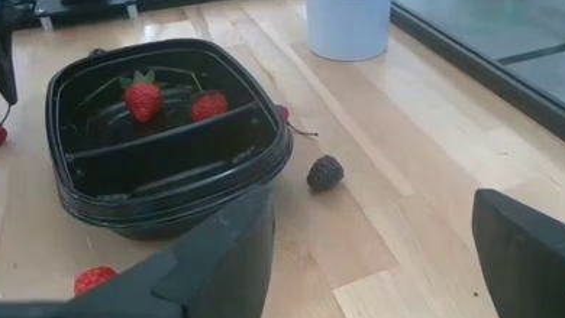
What depth does the camera see pixel (x=545, y=15) at? (in m) Answer: 2.72 m
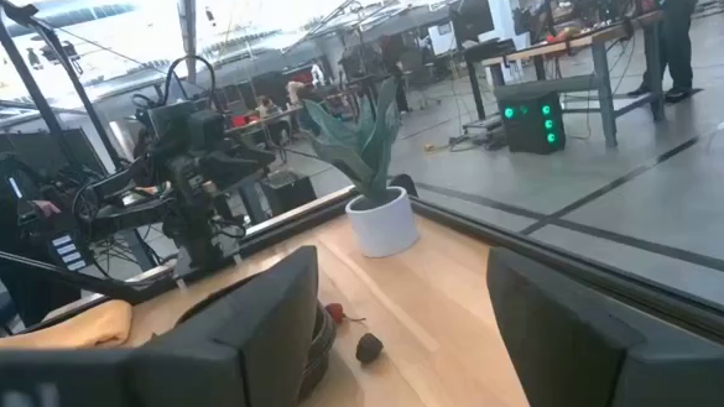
What depth does the camera see pixel (x=504, y=128) at? (in m) Answer: 3.65 m
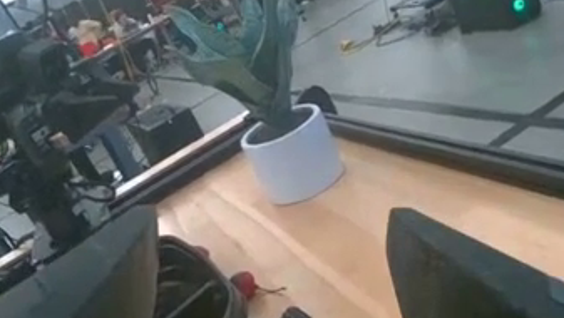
What depth does the camera see pixel (x=424, y=292) at? (in m) Answer: 0.09 m
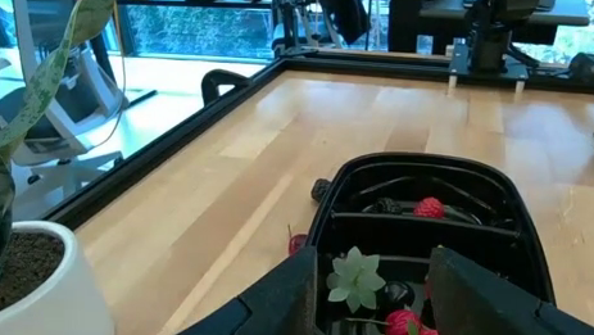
What depth does the camera see pixel (x=5, y=265) at? (in m) Answer: 0.24 m
